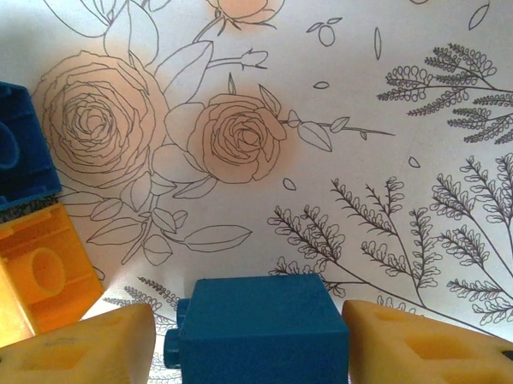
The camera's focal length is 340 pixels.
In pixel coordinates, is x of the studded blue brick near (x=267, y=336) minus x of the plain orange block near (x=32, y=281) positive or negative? positive
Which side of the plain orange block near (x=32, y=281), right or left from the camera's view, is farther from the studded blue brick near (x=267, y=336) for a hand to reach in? left
